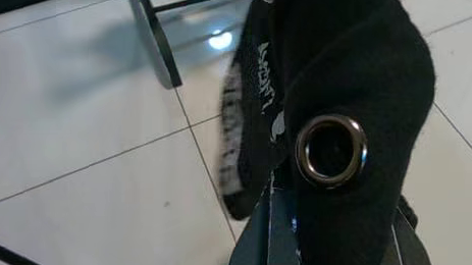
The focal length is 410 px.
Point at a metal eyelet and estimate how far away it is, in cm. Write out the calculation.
Location: (339, 135)
Opposite edges: (331, 115), (331, 188)
Apparent size = 188 - 115 = 73 px
Real size ~ 1.2 cm
Depth = focal length * real size / apparent size = 410 * 1.2 / 73 = 6.7 cm
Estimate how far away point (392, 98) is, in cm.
6.5
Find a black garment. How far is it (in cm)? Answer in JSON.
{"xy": [335, 46], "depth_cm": 7.0}
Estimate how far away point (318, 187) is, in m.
0.067
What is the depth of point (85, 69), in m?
0.982
